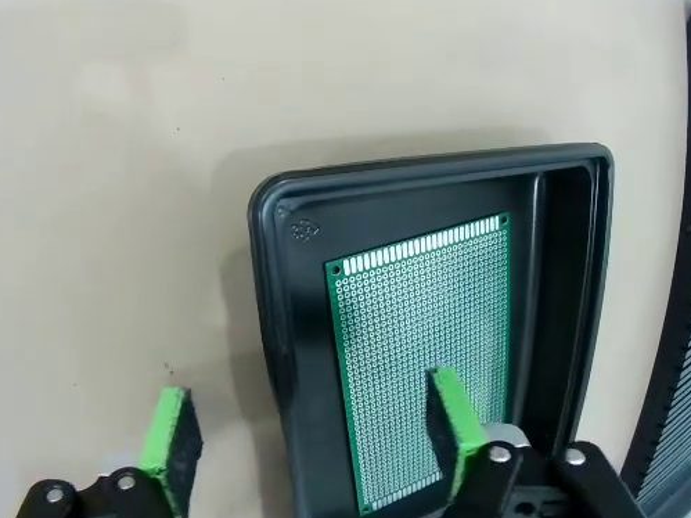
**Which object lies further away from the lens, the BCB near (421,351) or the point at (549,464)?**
BCB near (421,351)

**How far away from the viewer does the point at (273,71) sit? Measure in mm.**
130

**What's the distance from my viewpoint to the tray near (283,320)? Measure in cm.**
11.9

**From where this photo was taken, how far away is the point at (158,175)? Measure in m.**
0.123

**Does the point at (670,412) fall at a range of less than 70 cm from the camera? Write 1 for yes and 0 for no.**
1

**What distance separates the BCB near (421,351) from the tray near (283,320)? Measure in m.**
0.076

